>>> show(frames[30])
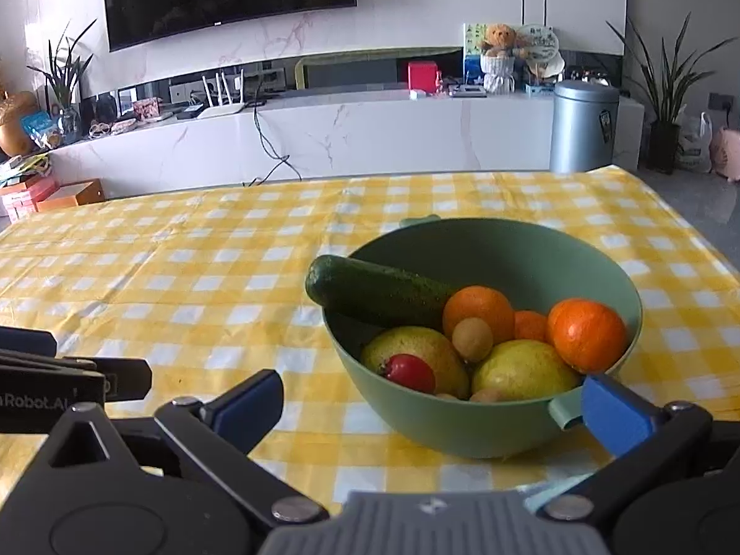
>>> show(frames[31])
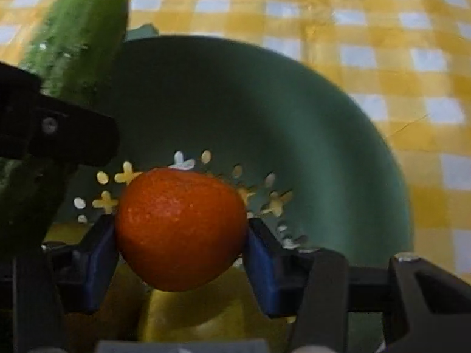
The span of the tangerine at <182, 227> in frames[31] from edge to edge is 3.9 cm.
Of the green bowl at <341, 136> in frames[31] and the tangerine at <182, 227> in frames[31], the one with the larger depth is the green bowl.
